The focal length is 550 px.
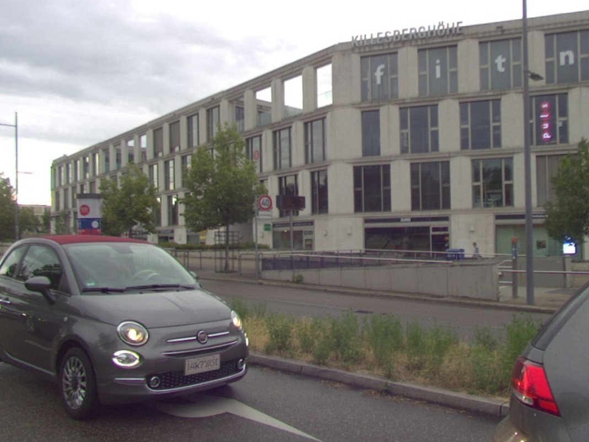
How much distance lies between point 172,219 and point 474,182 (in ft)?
120

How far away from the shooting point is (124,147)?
72855 mm

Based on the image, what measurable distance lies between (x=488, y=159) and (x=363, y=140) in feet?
29.0

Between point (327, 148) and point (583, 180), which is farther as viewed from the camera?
point (327, 148)

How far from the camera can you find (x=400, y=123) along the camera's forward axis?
3952cm

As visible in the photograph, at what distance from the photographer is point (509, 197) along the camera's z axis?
1664 inches

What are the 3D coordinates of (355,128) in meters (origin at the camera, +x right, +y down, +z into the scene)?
(4.58, -6.58, 40.30)

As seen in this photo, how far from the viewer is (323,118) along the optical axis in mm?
42004

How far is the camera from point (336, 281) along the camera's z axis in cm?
1864

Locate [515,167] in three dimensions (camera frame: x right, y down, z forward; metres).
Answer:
(14.89, -3.51, 36.42)

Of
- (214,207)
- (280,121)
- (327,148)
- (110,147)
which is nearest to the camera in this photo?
(214,207)

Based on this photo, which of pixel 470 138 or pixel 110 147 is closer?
pixel 470 138

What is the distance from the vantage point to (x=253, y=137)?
1944 inches

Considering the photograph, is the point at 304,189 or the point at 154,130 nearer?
the point at 304,189

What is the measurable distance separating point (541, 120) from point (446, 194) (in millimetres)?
7850

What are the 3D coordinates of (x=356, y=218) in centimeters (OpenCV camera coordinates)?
(457, -22, 3998)

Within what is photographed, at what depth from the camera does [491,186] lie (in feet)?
140

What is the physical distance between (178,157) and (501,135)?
35.6 metres

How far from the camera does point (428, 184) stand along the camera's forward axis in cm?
3865

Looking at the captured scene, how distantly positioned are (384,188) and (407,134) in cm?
411

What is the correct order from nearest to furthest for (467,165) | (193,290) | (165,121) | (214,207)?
(193,290) < (214,207) < (467,165) < (165,121)

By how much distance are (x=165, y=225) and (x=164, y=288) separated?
59.3m

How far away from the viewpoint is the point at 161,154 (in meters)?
64.5
